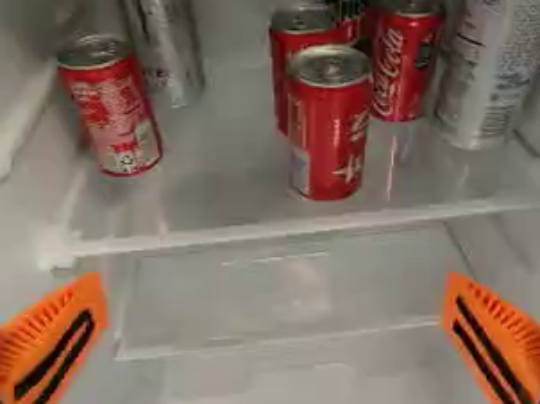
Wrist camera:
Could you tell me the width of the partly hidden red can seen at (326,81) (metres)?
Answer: I'd estimate 0.053m.
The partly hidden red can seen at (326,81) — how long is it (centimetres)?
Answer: 11.0cm.
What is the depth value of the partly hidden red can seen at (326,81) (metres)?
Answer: The depth is 0.267m.
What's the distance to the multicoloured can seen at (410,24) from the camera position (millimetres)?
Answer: 340mm from the camera.
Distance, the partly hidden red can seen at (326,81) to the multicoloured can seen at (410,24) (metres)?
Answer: 0.124m or so.
